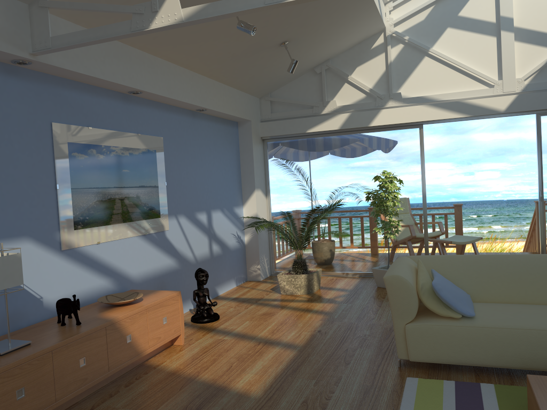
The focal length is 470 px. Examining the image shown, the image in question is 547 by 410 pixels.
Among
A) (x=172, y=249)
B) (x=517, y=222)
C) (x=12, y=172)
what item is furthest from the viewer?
(x=517, y=222)

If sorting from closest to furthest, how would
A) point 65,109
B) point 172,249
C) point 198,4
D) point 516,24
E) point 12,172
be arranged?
point 12,172 → point 65,109 → point 198,4 → point 172,249 → point 516,24

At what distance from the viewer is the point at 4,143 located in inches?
121

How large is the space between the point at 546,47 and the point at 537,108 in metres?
0.73

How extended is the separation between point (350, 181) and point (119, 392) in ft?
13.8

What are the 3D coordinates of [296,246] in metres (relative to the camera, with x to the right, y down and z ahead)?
(0.27, 0.50, 5.66)

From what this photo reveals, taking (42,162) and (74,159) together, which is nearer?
(42,162)

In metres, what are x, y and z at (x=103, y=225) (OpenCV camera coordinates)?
(-1.40, 0.17, 3.91)

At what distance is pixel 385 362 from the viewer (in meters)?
3.35

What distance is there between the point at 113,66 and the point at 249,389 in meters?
2.68

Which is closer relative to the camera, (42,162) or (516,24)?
(42,162)

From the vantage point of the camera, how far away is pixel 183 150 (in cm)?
514

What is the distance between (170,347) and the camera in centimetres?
396

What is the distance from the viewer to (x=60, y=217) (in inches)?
137

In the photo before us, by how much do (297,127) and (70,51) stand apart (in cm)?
361

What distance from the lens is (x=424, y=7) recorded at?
5.96 meters

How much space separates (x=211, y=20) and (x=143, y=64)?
5.83 ft

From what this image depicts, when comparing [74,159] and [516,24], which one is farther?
[516,24]

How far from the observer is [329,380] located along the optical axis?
310 centimetres

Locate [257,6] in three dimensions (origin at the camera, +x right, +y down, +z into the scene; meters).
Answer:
(-0.08, -1.05, 2.51)

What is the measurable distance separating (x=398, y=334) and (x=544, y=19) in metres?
4.46

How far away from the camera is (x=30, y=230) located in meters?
3.24

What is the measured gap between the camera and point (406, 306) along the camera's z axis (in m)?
3.17
